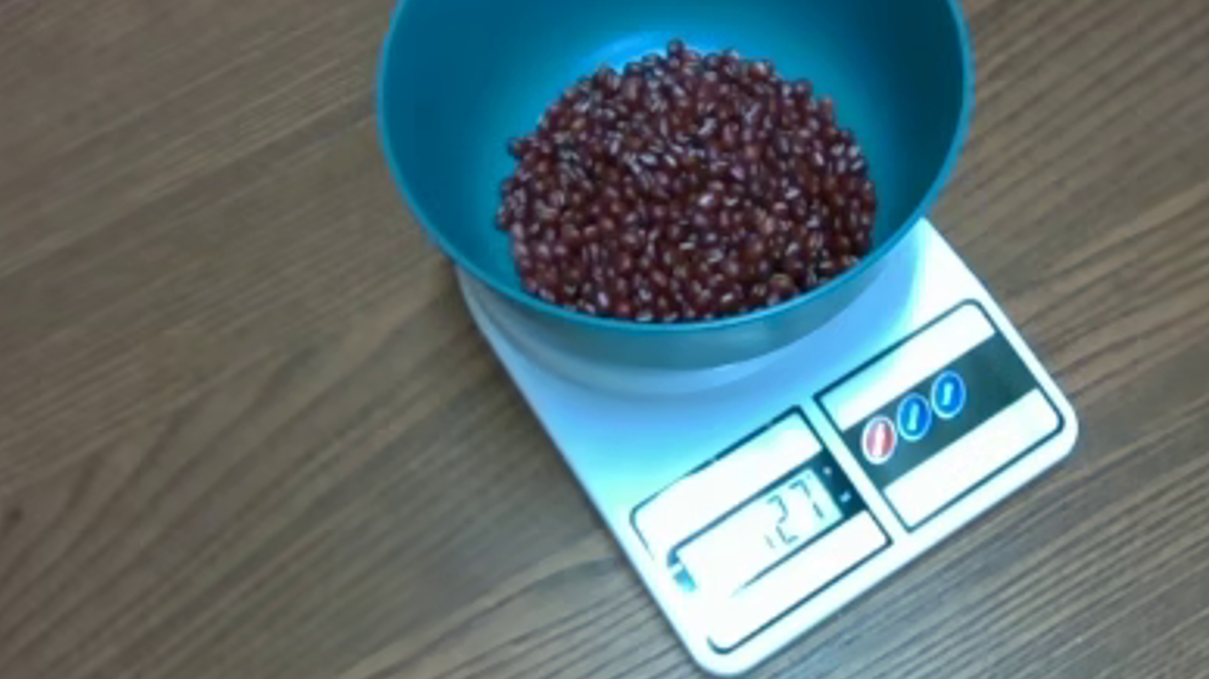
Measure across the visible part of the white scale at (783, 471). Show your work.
Physical size ≈ 15.1 cm
Edges: (583, 486), (946, 244)
Apparent size = √((946 - 583)² + (486 - 244)²) = 436 px
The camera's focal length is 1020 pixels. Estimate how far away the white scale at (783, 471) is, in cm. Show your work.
Depth = focal length × physical size / apparent size = 1020 × 15.1 / 436 = 35.3 cm
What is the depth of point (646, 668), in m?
0.333
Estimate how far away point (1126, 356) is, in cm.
36.6
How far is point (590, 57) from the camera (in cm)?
34.8
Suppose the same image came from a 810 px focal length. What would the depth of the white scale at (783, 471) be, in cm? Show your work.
Depth = focal length × physical size / apparent size = 810 × 15.1 / 436 = 28.1 cm
